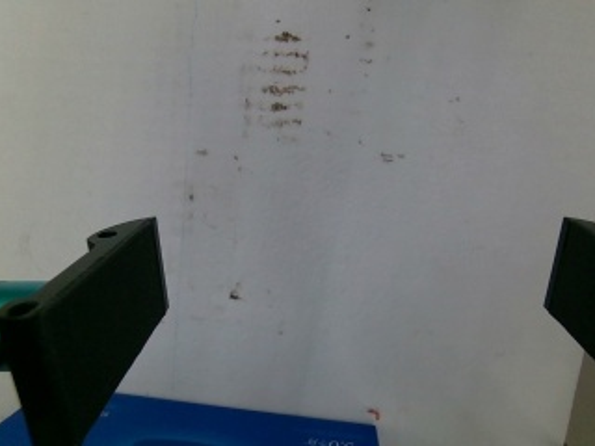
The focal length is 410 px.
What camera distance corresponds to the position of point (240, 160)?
0.279 meters

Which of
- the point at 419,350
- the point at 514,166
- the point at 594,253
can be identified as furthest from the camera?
the point at 419,350

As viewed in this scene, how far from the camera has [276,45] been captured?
268 mm

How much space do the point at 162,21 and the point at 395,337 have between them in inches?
10.60

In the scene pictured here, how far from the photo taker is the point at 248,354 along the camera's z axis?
0.974 ft

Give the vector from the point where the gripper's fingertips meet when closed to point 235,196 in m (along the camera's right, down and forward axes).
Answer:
(-0.059, -0.026, 0.170)

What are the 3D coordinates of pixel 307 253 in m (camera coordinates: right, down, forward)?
(0.008, 0.022, 0.284)

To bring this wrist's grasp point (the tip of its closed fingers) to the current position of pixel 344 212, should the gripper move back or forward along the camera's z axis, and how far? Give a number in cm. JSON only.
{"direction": "forward", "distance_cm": 16.6}

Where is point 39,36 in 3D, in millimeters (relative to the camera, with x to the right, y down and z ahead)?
(-172, -125, 278)

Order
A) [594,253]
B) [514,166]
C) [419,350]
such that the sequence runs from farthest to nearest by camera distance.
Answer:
1. [419,350]
2. [514,166]
3. [594,253]

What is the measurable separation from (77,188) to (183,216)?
0.252 feet

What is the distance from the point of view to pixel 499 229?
0.273 metres

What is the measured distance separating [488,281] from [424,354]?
0.227 ft

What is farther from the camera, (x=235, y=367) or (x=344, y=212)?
(x=235, y=367)

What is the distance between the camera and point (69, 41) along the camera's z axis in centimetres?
27.7

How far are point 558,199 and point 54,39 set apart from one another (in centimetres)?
35.9

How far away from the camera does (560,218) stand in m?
0.269

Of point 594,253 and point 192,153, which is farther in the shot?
point 192,153

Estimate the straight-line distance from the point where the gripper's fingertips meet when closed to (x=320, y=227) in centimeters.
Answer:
16.8

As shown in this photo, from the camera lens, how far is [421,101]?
0.266 metres

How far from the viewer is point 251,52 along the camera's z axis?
27.0 cm

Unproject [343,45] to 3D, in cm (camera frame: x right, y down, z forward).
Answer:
(3.0, -11.7, 26.5)

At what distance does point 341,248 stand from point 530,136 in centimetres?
14.9

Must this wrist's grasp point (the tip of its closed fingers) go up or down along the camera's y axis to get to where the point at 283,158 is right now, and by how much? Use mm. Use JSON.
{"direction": "up", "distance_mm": 51}

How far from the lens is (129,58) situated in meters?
0.276

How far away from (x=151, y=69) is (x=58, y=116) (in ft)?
0.238
